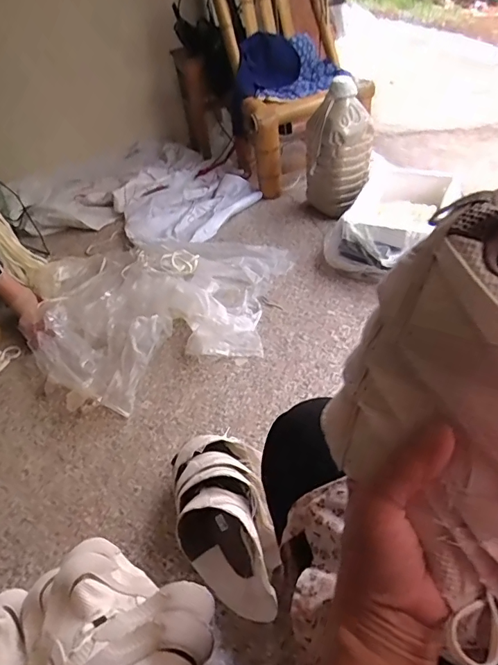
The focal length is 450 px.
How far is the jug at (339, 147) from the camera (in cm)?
146.5
